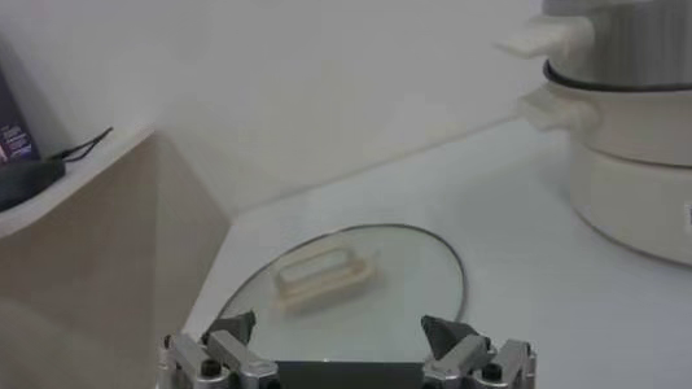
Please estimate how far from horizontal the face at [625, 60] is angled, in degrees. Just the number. 89
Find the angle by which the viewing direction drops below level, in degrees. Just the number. 25
